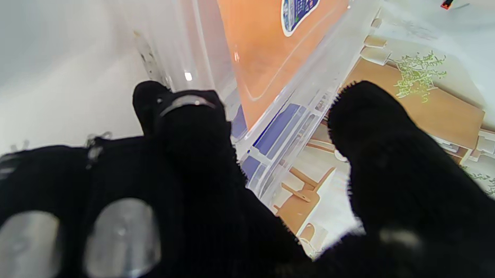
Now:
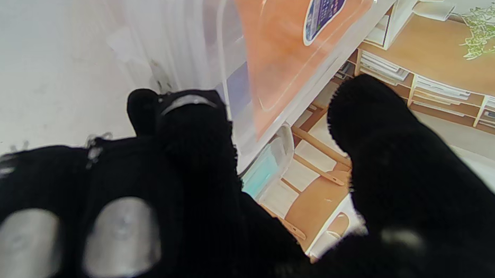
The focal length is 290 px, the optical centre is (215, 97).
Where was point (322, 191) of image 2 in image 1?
[295, 207]
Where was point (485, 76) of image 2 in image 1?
[411, 111]
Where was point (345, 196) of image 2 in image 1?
[311, 210]
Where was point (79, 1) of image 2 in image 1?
hidden
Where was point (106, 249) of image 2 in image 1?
on the gripper
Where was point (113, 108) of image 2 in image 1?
hidden
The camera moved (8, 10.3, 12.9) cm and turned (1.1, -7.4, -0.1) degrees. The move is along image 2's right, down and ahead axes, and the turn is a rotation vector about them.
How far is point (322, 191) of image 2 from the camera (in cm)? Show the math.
In image 1: (295, 207)
Lens distortion: small
Corrected for the turn = (295, 207) rotated by (-1.1, 7.4, 0.1) degrees = (338, 219)
Disparity in y = 219 - 191 = 28 px
Pixels from centre = 219 - 97 = 122 px
Depth = (focal length × move down - pixels from centre × move ahead) / disparity = (290 × 10.3 - 122 × 12.9) / 28 = (2987 - 1573.8) / 28 = 1413.2 / 28 = 50.5 cm
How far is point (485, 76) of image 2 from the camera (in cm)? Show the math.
In image 1: (411, 111)
Lens distortion: small
Corrected for the turn = (411, 111) rotated by (-1.1, 7.4, 0.1) degrees = (471, 119)
Disparity in y = 119 - 76 = 43 px
Pixels from centre = 119 - 97 = 22 px
Depth = (focal length × move down - pixels from centre × move ahead) / disparity = (290 × 10.3 - 22 × 12.9) / 43 = (2987 - 283.8) / 43 = 2703.2 / 43 = 62.9 cm
